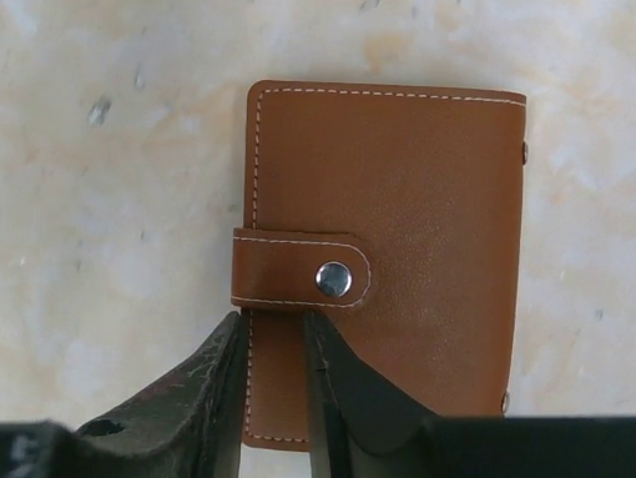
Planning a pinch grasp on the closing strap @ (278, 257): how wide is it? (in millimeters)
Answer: 21 millimeters or so.
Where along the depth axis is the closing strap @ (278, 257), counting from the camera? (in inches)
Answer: 5.7 inches.
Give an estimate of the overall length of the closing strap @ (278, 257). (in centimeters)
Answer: 3.8 centimeters.
